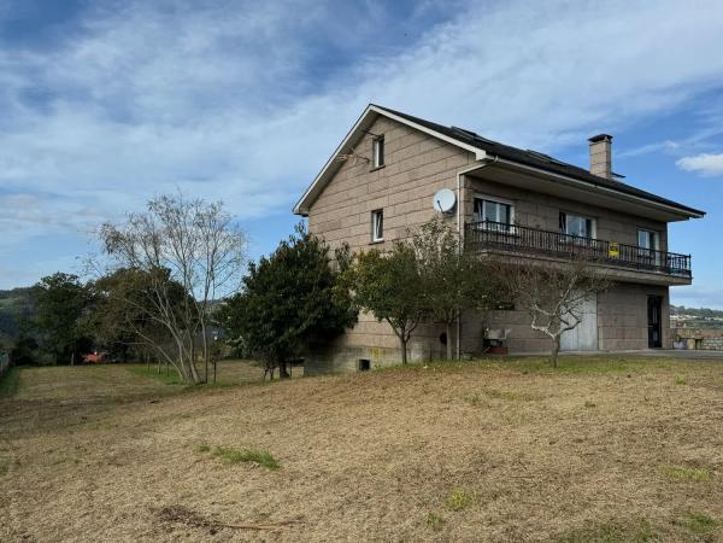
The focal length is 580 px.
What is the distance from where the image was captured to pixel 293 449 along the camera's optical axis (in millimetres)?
7406

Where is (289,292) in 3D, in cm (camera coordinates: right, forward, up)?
(-241, 1962, -71)

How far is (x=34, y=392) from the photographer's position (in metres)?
23.0

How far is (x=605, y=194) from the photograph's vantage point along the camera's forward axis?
783 inches

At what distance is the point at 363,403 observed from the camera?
400 inches

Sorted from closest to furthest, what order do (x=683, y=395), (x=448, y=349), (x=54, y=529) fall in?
(x=54, y=529) → (x=683, y=395) → (x=448, y=349)

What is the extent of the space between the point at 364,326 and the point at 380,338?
1024 mm

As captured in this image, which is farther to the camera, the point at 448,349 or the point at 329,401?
the point at 448,349

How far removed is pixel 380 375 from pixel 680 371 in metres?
6.24

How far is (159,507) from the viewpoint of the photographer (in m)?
5.64

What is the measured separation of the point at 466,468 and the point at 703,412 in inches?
140

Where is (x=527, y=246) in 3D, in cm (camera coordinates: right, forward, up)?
(505, 1781, 75)

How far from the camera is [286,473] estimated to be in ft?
20.7

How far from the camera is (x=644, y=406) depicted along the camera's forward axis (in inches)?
309

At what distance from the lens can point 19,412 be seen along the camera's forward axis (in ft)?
47.1

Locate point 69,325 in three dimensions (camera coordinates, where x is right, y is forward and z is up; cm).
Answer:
(-2379, 4759, -437)

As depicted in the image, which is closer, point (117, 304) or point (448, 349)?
point (448, 349)

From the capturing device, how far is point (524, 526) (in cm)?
440

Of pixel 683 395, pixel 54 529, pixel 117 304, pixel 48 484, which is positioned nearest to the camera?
pixel 54 529

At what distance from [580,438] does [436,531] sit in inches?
109

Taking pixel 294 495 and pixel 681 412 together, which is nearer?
pixel 294 495

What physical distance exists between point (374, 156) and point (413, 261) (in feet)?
23.7

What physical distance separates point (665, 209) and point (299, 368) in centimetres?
1850
